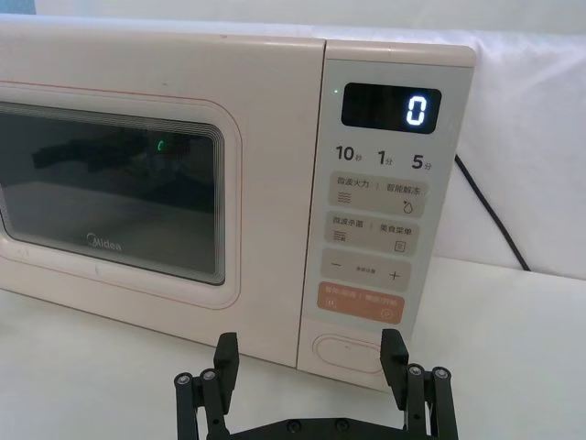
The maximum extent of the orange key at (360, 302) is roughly 5.8 centimetres.
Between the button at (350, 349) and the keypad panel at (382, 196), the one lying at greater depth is the button.
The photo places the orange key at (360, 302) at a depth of 25.0 centimetres.
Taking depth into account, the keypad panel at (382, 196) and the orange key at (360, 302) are 7.8 centimetres apart.
